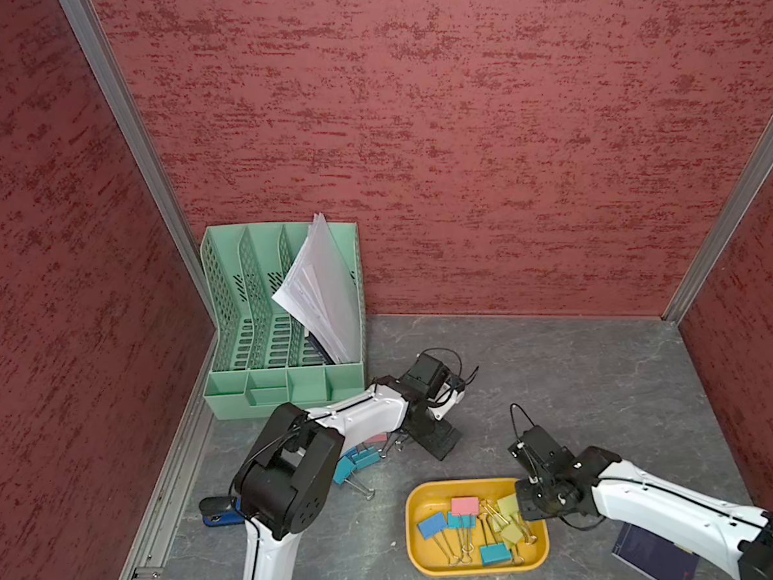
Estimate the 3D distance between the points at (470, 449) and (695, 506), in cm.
52.5
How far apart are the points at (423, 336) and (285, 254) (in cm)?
38.3
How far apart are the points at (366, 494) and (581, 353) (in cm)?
62.1
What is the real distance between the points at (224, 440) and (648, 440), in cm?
90.6
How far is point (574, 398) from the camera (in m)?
1.08
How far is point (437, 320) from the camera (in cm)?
123.8
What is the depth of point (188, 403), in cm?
112.3
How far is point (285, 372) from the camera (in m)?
1.01
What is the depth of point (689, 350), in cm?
117.3
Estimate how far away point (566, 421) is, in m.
1.04
